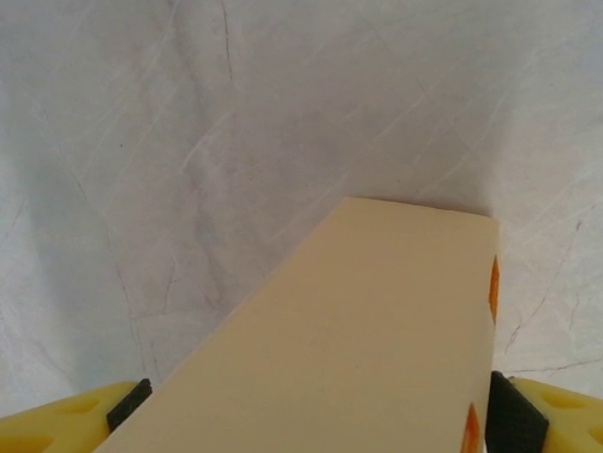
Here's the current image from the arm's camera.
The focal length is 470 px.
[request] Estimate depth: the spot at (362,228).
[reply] 11.1 centimetres
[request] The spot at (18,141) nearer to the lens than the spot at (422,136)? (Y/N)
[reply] N
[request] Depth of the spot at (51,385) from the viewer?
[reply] 23.2 centimetres
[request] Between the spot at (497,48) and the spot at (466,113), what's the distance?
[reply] 1.5 centimetres
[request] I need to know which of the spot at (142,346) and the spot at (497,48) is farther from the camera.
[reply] the spot at (142,346)
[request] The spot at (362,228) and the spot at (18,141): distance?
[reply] 11.9 centimetres
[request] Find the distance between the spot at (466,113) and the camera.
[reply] 10.7 centimetres
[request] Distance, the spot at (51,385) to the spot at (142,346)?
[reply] 7.7 centimetres
